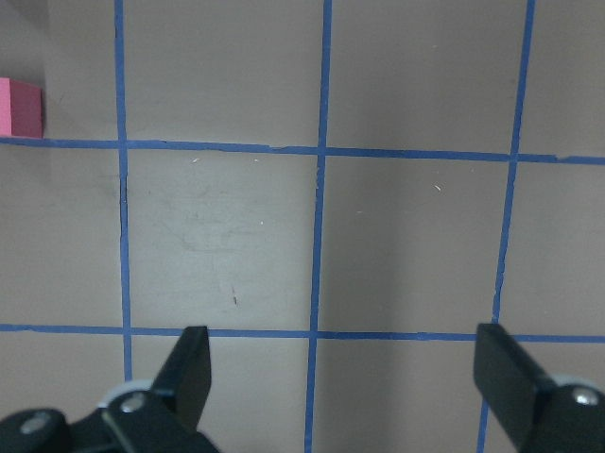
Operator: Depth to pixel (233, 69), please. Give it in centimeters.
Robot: 52.3
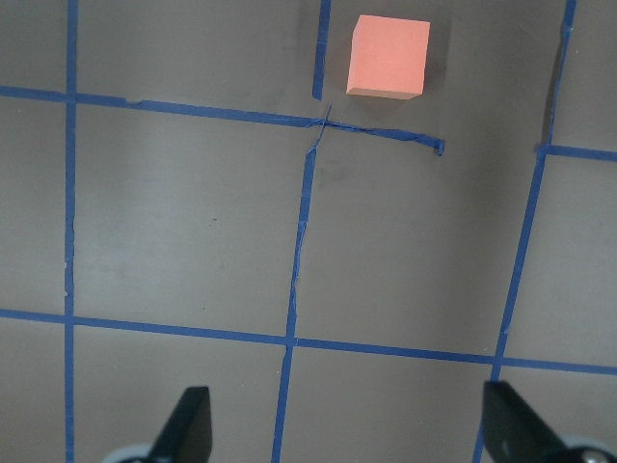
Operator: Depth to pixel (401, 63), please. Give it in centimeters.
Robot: 38.6
